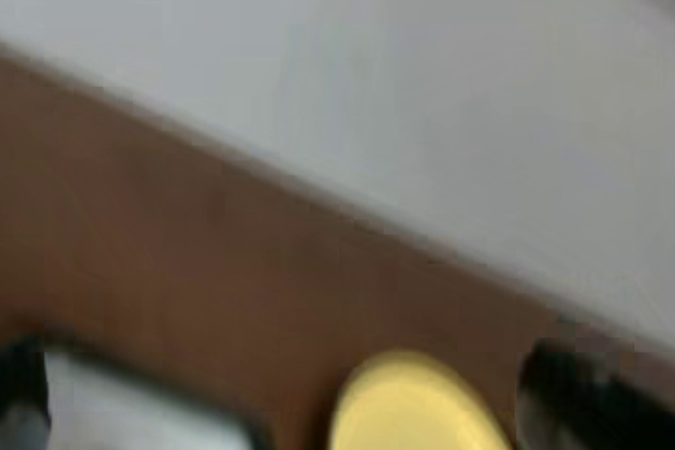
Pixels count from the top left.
Depth-wise, along the approach, the yellow plate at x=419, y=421 lies in front of the fingers by 27 centimetres.
The off-center distance of the yellow plate from the gripper centerline is 11 centimetres to the right.
The gripper's vertical error to the yellow plate, expressed in its own frame, is 34 centimetres down.
